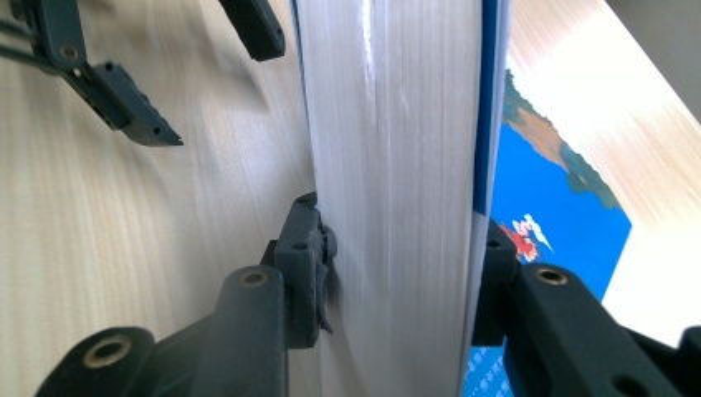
Question: Give the 3D distance separating the white page block seen at (394, 166) and the spot at pixel (635, 313).
[A] 50 cm [B] 26 cm
Answer: [B] 26 cm

Question: Which is further off, the spot at pixel (526, 33) or the white page block seen at (394, 166)?
[A] the white page block seen at (394, 166) [B] the spot at pixel (526, 33)
Answer: [B] the spot at pixel (526, 33)

Question: From this vantage point, how far off is the spot at pixel (410, 114)?
[A] 4 cm [B] 7 cm
Answer: [B] 7 cm

Question: Find the distance between the spot at pixel (620, 52) and the spot at pixel (405, 212).
[A] 98 cm [B] 23 cm [C] 47 cm
Answer: [C] 47 cm

Question: For this image, is the camera closer to the spot at pixel (620, 52) or not, when compared with the spot at pixel (40, 143)?
[A] No [B] Yes
Answer: [A] No

Question: Given the spot at pixel (405, 212) and the spot at pixel (635, 313), return the one farther from the camera.
[A] the spot at pixel (635, 313) [B] the spot at pixel (405, 212)
Answer: [A] the spot at pixel (635, 313)

Question: How far would I have to move to get from the spot at pixel (526, 33) to the spot at pixel (410, 114) in a straight line?
[A] 35 cm [B] 20 cm
Answer: [A] 35 cm

Question: I want to know how far the spot at pixel (435, 42) is from the spot at pixel (40, 143).
[A] 32 cm [B] 19 cm
Answer: [B] 19 cm

